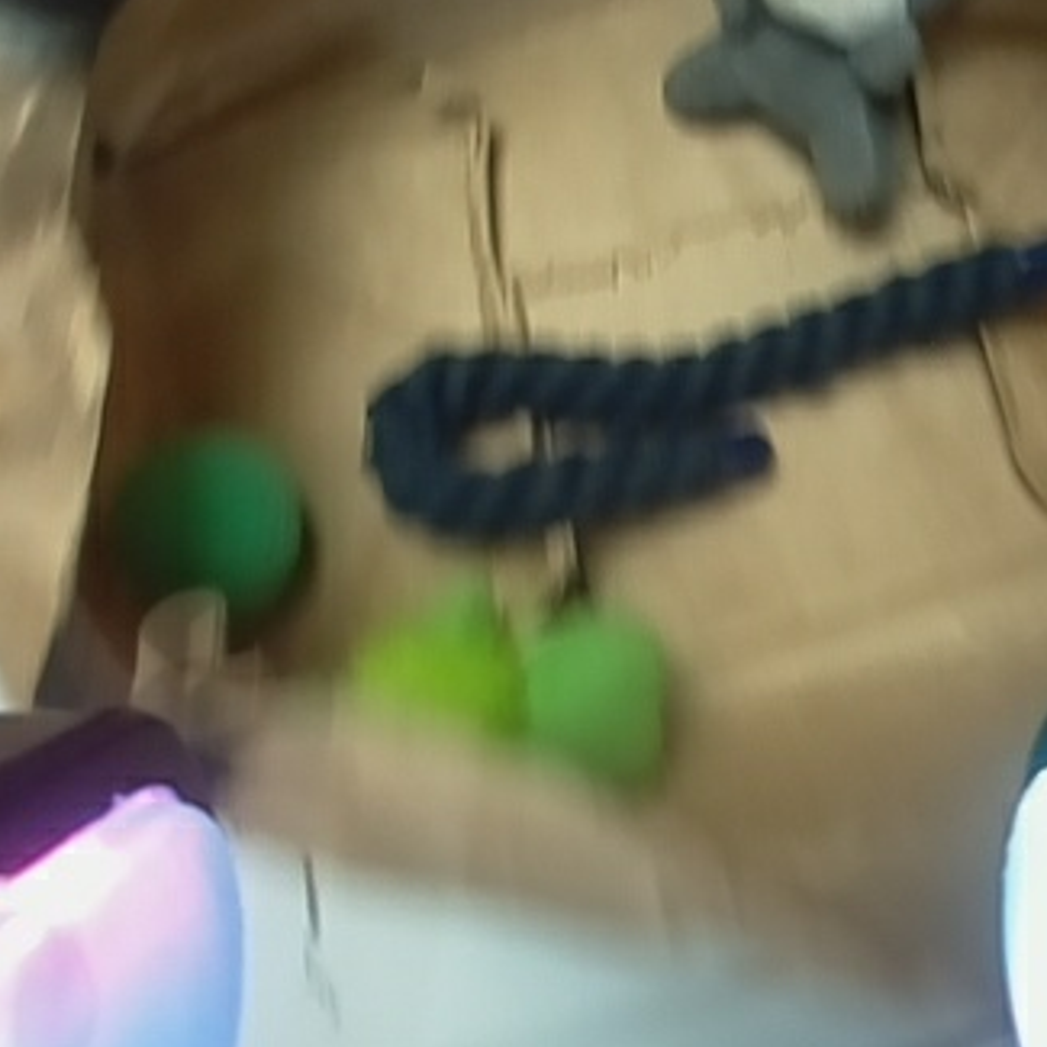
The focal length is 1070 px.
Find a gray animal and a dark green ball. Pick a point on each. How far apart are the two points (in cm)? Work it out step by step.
Gray animal: at (839, 30), depth ≈ 21.4 cm
Dark green ball: at (217, 523), depth ≈ 22.8 cm
Difference across the image ≈ 16.6 cm
Depth difference = 22.8 - 21.4 = 1.4 cm
Straight-line distance = √(difference across the image² + depth difference²) = √(16.6² + 1.4²) = 16.7 cm
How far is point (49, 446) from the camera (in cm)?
15.5
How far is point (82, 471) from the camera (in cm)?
15.2
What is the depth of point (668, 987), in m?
0.228
